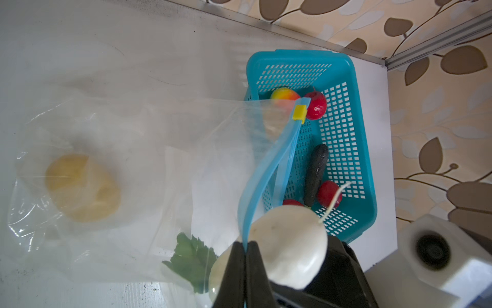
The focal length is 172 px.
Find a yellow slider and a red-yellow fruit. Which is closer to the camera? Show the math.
Yellow slider: at (299, 112), depth ≈ 16.0 cm
Red-yellow fruit: at (283, 94), depth ≈ 36.5 cm
Compare the depths: 16.0 < 36.5
Answer: yellow slider
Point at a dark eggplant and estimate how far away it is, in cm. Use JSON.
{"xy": [315, 173], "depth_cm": 41.0}
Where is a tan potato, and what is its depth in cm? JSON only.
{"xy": [83, 187], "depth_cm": 25.9}
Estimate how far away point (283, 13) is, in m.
0.41
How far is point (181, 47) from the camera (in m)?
0.33
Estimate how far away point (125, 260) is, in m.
0.28
